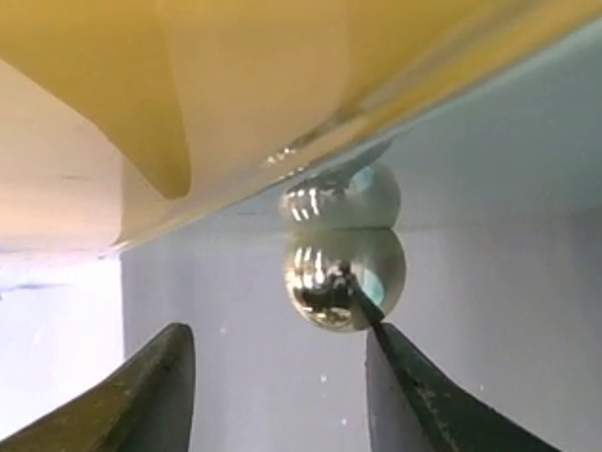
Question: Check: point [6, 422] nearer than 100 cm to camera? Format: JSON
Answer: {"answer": true}

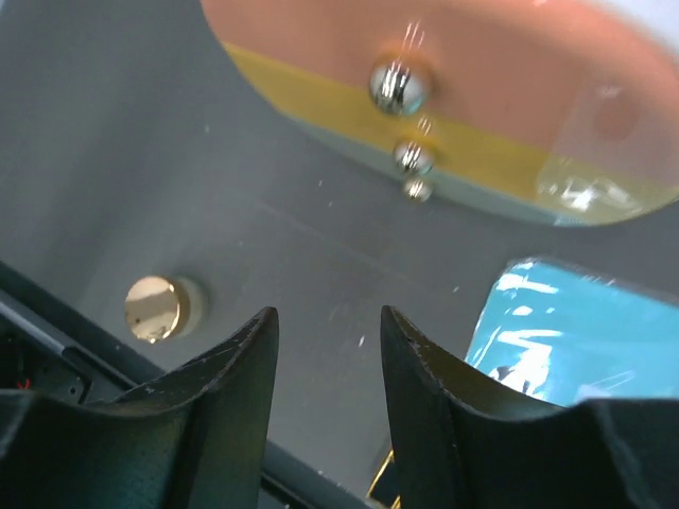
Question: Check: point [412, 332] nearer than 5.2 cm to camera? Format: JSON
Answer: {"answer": false}

